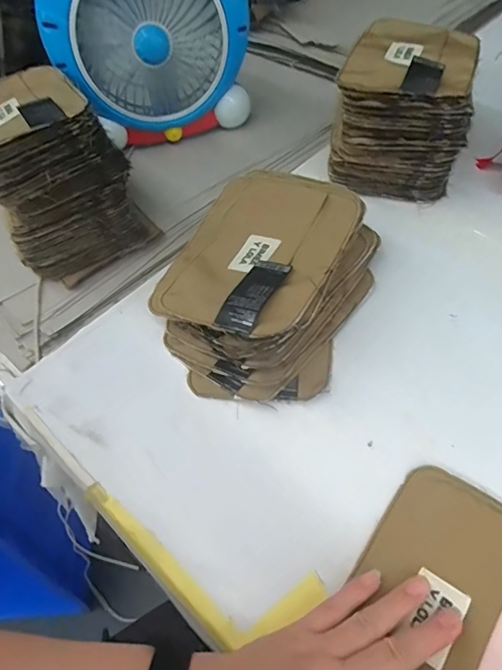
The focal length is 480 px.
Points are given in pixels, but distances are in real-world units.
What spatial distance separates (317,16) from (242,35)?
0.979 ft

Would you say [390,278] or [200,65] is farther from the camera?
[200,65]

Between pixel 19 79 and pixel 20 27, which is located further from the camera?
pixel 20 27

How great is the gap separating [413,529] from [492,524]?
0.179 feet

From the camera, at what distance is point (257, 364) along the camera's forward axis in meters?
0.422

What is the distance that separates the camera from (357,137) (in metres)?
0.506

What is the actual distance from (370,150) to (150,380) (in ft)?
1.084

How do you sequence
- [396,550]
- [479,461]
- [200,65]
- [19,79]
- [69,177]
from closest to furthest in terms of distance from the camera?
[396,550] → [479,461] → [69,177] → [19,79] → [200,65]

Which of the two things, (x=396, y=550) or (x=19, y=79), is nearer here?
(x=396, y=550)

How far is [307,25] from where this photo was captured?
842 mm

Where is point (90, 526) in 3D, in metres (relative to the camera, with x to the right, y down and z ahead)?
(-0.176, 0.210, 0.533)

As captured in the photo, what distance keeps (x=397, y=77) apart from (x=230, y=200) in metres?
0.214

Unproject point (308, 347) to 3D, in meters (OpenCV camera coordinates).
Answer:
(0.052, 0.012, 0.441)

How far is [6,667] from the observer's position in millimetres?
270

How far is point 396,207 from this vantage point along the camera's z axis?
544mm

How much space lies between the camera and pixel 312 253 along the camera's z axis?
0.449 metres

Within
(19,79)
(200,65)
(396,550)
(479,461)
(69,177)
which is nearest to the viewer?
(396,550)

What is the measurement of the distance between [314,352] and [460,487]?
0.161 meters

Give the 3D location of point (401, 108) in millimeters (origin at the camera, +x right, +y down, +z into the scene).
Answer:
(147, -221, 472)

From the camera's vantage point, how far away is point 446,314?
465mm

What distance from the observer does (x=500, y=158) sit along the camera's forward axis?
59.0cm

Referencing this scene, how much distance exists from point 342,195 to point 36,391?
349 mm

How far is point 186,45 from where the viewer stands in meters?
0.640
